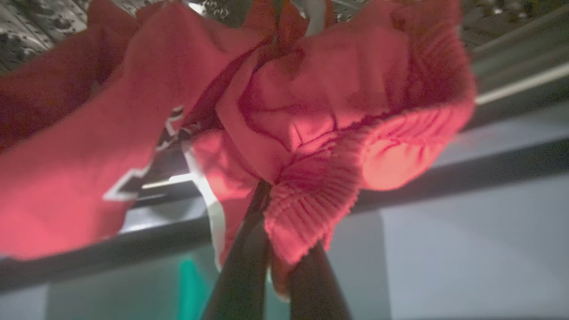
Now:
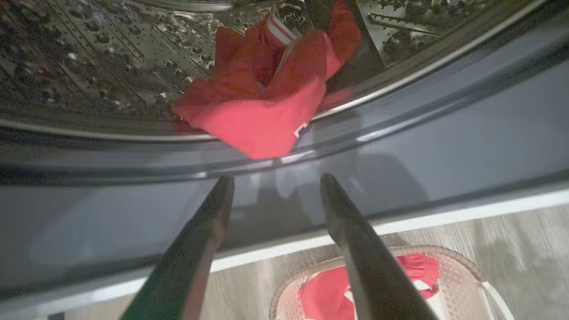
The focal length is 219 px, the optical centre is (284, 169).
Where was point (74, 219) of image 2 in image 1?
out of view
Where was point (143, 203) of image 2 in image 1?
out of view
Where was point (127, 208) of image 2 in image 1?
out of view
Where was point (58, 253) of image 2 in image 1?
out of view
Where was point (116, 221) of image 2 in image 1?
out of view
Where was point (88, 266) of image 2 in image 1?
out of view
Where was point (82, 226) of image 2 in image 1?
out of view
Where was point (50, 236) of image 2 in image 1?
out of view
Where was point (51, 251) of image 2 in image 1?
out of view
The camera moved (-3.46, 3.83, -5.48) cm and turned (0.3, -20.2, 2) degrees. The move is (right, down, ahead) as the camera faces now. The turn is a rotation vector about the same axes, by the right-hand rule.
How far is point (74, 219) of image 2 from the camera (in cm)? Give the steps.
In image 1: out of view, so can't triangulate
Depth by eye ≈ 13.9 cm
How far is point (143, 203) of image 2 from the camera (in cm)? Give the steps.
In image 1: out of view, so can't triangulate
Depth by eye ≈ 16.0 cm
